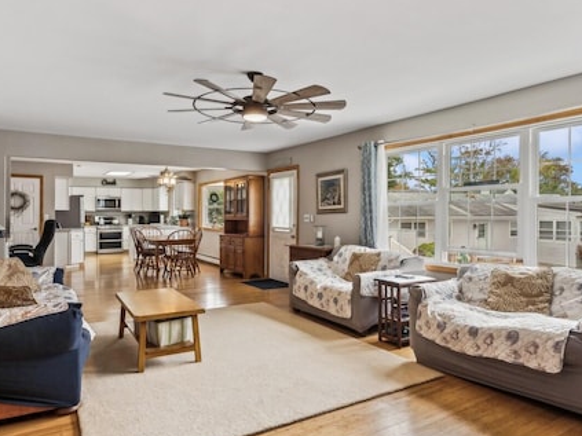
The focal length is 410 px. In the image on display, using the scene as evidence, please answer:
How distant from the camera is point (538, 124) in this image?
4.02 meters

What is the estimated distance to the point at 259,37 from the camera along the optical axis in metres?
2.86

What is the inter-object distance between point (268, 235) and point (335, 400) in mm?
5513

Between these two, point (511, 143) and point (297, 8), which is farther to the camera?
point (511, 143)

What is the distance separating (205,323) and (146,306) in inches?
50.2

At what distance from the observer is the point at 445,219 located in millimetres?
4897

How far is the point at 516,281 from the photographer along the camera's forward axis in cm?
357

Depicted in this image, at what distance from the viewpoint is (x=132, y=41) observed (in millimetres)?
2928

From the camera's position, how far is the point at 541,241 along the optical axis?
158 inches

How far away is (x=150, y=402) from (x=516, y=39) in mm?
3579

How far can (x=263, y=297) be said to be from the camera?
634cm

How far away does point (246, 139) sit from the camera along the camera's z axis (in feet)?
21.9

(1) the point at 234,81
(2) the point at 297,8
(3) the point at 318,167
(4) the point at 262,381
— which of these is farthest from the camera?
(3) the point at 318,167

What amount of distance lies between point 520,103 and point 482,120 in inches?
16.2

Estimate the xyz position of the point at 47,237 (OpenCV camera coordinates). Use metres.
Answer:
(-3.57, 0.28, 5.99)

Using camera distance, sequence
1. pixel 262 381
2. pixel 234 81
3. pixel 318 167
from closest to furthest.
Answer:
pixel 262 381
pixel 234 81
pixel 318 167

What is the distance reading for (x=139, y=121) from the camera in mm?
5351

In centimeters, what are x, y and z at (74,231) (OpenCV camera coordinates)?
(-518, 33, 979)

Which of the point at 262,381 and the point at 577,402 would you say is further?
the point at 262,381

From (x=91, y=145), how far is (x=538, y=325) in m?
6.28

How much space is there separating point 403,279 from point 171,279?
5.08 meters

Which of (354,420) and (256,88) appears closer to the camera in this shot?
(354,420)

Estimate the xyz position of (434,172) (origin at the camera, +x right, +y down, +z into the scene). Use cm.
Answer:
(176, -56, 505)
